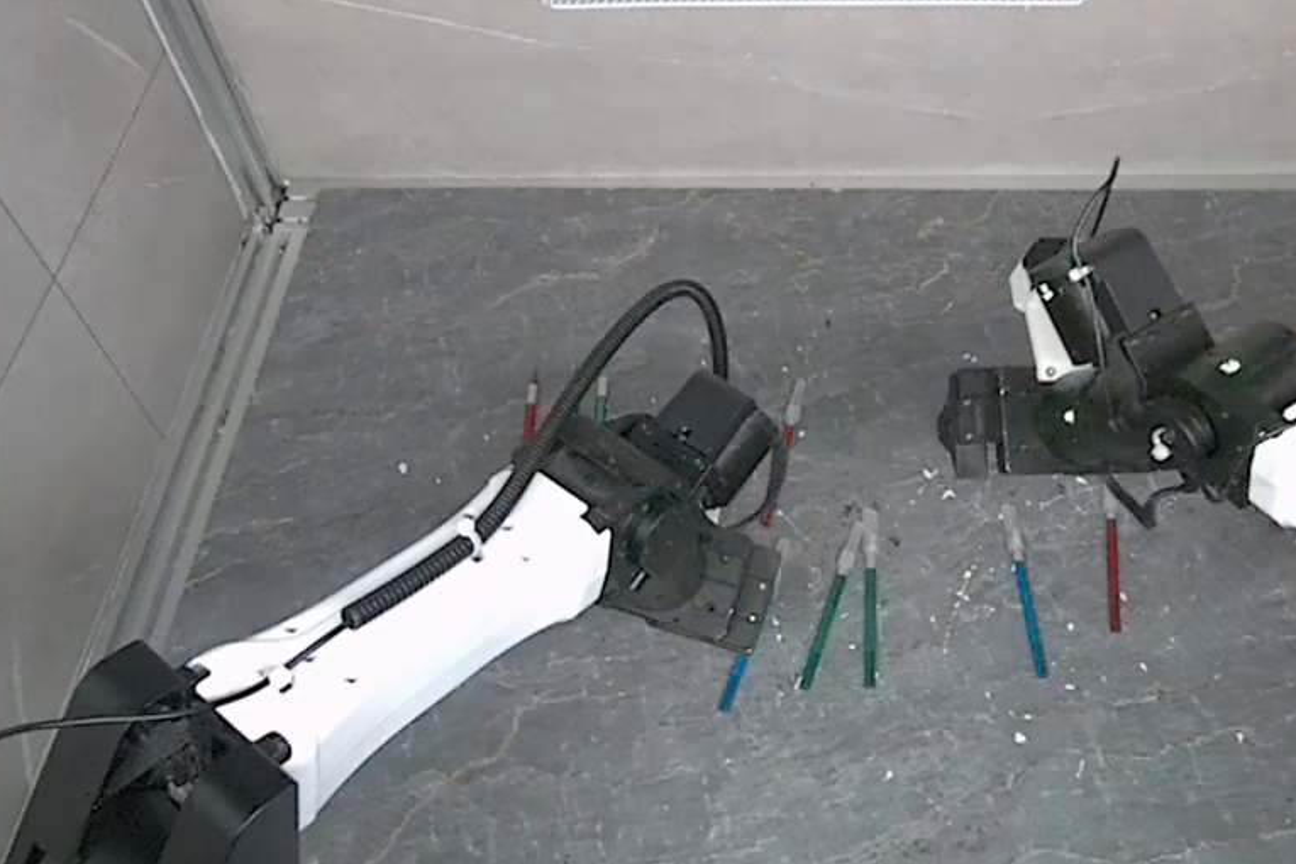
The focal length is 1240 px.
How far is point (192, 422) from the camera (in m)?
1.120
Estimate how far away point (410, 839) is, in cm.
84.6
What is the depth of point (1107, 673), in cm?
91.9
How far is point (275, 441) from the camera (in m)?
1.050
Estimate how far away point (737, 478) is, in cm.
69.0
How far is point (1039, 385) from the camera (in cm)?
75.4
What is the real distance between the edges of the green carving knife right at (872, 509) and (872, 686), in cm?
13.8
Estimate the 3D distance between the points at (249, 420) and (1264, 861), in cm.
86.7
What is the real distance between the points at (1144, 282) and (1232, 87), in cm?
62.3
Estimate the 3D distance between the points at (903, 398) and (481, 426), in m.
0.364
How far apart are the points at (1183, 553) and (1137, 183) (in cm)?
43.1
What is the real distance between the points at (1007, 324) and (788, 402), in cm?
21.8
